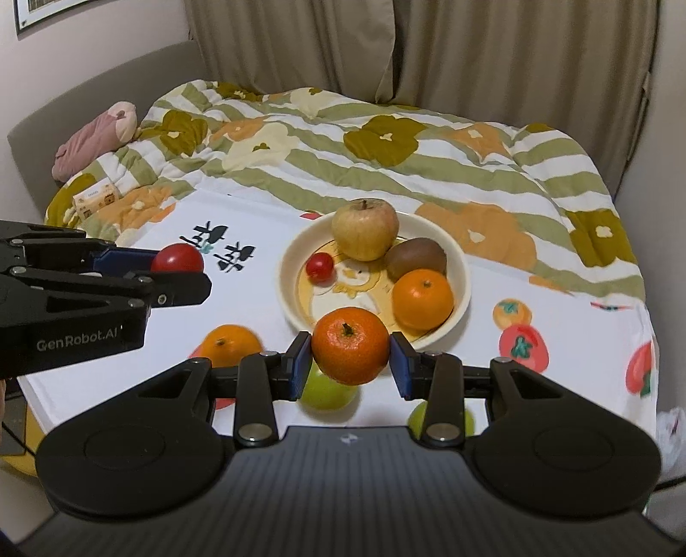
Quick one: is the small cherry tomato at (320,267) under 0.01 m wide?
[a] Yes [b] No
[b] No

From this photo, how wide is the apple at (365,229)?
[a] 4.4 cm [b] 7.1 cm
[b] 7.1 cm

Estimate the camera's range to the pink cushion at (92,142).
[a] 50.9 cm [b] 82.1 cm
[b] 82.1 cm

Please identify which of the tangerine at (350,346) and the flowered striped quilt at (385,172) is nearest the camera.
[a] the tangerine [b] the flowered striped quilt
[a] the tangerine

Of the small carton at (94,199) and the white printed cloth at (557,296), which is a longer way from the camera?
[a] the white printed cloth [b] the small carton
[b] the small carton

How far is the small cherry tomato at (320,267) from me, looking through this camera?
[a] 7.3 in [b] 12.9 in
[b] 12.9 in

